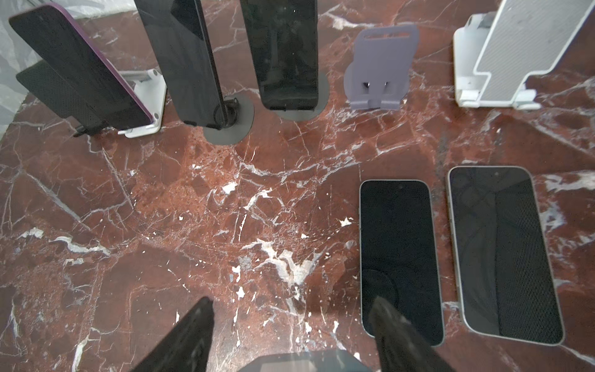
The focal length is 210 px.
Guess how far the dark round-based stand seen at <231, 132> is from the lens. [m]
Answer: Somewhere near 0.312 metres.
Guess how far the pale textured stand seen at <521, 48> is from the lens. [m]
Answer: Somewhere near 0.198 metres.
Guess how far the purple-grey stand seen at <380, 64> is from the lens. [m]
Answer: Somewhere near 0.224 metres.
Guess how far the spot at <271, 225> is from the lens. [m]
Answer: Somewhere near 0.257 metres.
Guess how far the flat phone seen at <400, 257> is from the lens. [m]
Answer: Somewhere near 0.212 metres.
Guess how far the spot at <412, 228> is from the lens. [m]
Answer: Somewhere near 0.217 metres.
